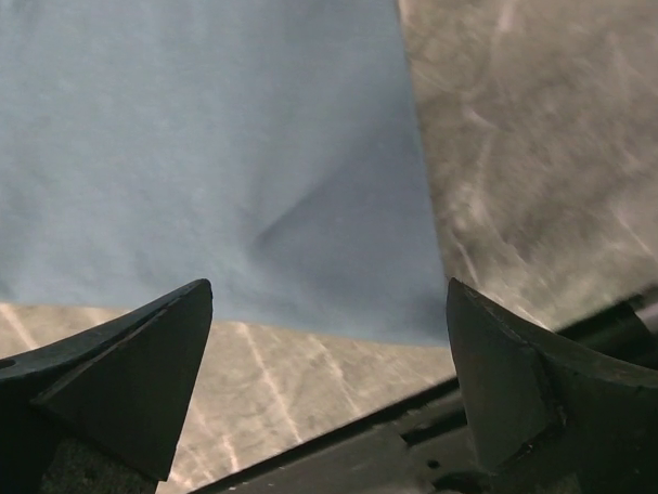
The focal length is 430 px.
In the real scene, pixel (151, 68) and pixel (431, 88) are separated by 3.8 inches, point to point.
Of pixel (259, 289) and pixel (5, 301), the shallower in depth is pixel (259, 289).
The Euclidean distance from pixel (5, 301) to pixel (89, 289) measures 2.1 inches.
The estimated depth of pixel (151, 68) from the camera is 5.9 inches.
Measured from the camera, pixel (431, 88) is 5.3 inches away.
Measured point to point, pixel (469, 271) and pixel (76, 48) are 6.5 inches apart.
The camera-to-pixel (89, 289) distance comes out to 8.0 inches.
